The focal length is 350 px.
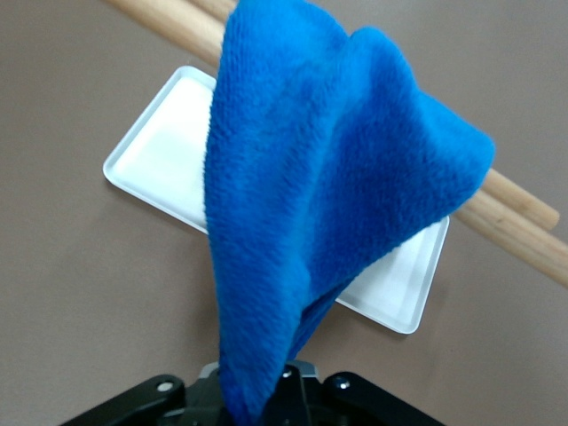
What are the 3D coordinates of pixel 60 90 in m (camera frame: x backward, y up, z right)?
(-0.236, 0.088, -0.157)

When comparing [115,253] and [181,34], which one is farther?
[115,253]

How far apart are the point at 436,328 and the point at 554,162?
218mm

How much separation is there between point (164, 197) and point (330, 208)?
0.14m

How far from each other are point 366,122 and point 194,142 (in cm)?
15.8

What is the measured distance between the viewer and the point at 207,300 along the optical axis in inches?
8.69

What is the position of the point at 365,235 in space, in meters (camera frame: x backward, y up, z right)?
(-0.121, -0.007, 0.028)

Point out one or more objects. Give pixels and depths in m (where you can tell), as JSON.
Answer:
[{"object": "rods", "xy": [515, 209]}, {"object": "towel", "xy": [319, 204], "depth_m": 0.124}, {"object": "white tray", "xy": [156, 156], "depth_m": 0.235}]

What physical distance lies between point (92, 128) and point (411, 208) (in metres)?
0.22

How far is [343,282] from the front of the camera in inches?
5.20

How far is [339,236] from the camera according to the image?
0.12 metres

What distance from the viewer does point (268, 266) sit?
0.347 feet

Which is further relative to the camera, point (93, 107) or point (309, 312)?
point (93, 107)

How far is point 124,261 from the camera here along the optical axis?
0.21 meters

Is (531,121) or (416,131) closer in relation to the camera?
(416,131)

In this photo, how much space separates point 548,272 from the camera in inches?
5.38

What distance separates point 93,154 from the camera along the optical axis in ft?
0.75

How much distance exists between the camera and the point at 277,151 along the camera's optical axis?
11.5 cm
